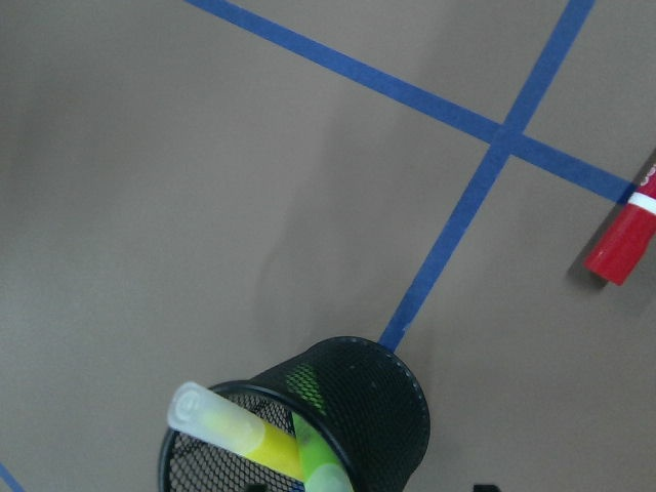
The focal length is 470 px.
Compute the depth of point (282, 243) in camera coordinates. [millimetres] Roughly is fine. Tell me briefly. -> Maybe 268 millimeters.
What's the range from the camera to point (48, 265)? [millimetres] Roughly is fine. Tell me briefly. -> Somewhere near 351 millimeters.
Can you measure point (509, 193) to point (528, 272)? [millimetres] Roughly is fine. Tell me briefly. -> Approximately 37 millimeters.
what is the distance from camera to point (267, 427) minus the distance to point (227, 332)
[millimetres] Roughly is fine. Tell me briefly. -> Estimated -113 millimeters.
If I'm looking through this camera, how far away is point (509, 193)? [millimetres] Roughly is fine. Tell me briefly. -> It's 218 millimeters away.
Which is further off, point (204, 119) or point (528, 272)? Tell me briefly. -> Point (204, 119) sits farther back.
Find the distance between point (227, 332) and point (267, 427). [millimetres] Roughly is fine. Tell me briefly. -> Looks like 121 millimeters.
